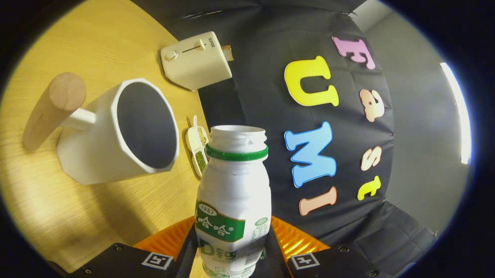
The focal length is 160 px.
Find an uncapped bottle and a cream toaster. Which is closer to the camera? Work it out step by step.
Uncapped bottle: pixel (233, 202), depth ≈ 9.2 cm
Cream toaster: pixel (195, 60), depth ≈ 36.4 cm
Depths: 9.2 < 36.4
Closer to the camera: uncapped bottle
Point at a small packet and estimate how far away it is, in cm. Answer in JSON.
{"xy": [197, 148], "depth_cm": 50.2}
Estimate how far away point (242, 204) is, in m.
0.09
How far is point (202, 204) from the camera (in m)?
0.10
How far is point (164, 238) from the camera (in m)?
0.10
